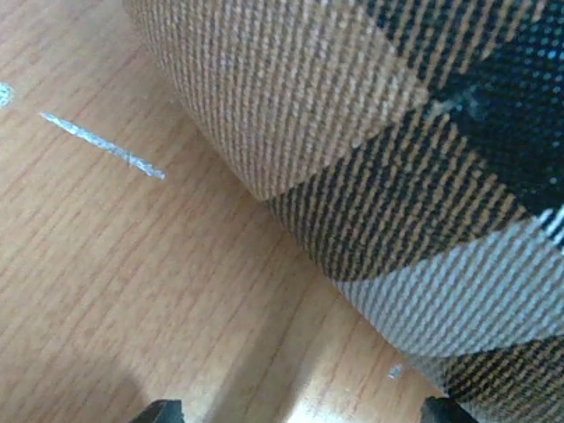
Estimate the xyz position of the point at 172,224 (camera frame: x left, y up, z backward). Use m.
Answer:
(0.021, -0.002, -0.105)

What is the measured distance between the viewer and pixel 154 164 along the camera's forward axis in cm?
10.6

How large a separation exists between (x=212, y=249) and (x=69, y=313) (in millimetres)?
29

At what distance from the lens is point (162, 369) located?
0.099 meters

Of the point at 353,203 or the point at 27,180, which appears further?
the point at 27,180

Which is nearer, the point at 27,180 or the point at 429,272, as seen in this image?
the point at 429,272

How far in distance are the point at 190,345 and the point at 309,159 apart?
0.049 meters

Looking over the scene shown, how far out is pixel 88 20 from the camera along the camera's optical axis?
10.5 centimetres

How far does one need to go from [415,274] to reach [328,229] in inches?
0.55

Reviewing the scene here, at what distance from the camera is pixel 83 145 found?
0.100 m

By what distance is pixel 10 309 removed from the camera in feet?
0.296

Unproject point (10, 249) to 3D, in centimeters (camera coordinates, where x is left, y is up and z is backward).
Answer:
(4.5, -0.6, -9.2)

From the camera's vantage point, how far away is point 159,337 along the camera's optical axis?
10.0 cm

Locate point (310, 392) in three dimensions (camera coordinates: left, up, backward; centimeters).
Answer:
(-0.6, -3.8, -11.2)

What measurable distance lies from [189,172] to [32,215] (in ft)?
0.097

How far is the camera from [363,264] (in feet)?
0.259

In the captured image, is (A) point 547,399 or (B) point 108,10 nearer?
(A) point 547,399

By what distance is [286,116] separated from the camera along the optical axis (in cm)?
7.0

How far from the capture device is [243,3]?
0.065 meters
